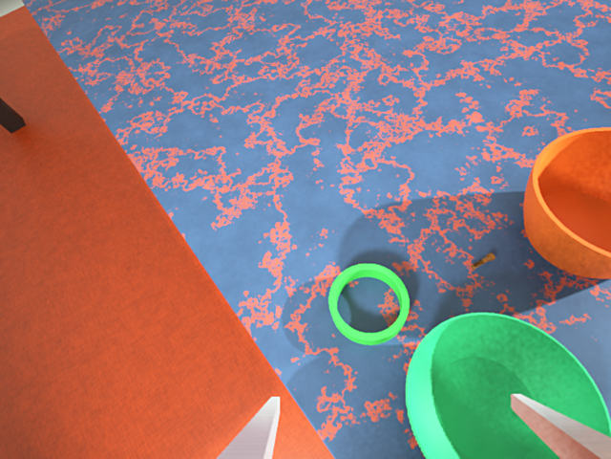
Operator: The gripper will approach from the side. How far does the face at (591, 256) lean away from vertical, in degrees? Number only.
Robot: 8
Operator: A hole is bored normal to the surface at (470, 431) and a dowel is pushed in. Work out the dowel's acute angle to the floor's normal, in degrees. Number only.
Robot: 0
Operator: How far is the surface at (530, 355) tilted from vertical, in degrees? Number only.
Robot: 40
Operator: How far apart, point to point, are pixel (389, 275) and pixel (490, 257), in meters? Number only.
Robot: 0.13
